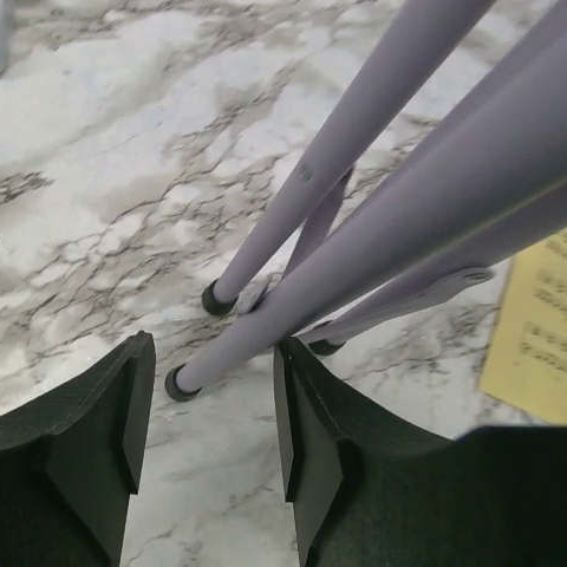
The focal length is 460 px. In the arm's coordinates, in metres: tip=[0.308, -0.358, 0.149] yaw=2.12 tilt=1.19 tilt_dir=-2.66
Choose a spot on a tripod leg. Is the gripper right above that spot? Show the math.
Tripod leg: at (540, 132)
Where the gripper would land: (190, 379)
Gap right in the image ≈ 0.036 m
Gap up in the image ≈ 0.014 m
Image right, in the arm's axes = (cos(yaw), sin(yaw)) = (cos(2.12), sin(2.12)) = (-0.522, 0.853)
Image up, in the arm's axes = (-sin(yaw), cos(yaw)) = (-0.853, -0.522)
Move = gap right * image right + gap up * image up = 0.036 * (-0.522, 0.853) + 0.014 * (-0.853, -0.522) = (-0.031, 0.023) m
Goal = tip + move = (0.308, -0.358) + (-0.031, 0.023) = (0.277, -0.335) m
Distance to move = sqrt((-0.031)^2 + 0.023^2) = 0.039 m
Lined up (within 0.02 m)? 0.039 >= 0.02, so no
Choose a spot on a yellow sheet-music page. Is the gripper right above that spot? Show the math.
Yellow sheet-music page: at (545, 366)
Where the gripper would land: (190, 379)
Gap right in the image ≈ 0.241 m
Gap up in the image ≈ 0.017 m
Image right, in the arm's axes = (cos(yaw), sin(yaw)) = (cos(2.12), sin(2.12)) = (-0.522, 0.853)
Image up, in the arm's axes = (-sin(yaw), cos(yaw)) = (-0.853, -0.522)
Move = gap right * image right + gap up * image up = 0.241 * (-0.522, 0.853) + 0.017 * (-0.853, -0.522) = (-0.140, 0.197) m
Goal = tip + move = (0.308, -0.358) + (-0.140, 0.197) = (0.168, -0.161) m
Distance to move = sqrt((-0.140)^2 + 0.197^2) = 0.242 m
Lined up (within 0.02 m)? 0.242 >= 0.02, so no
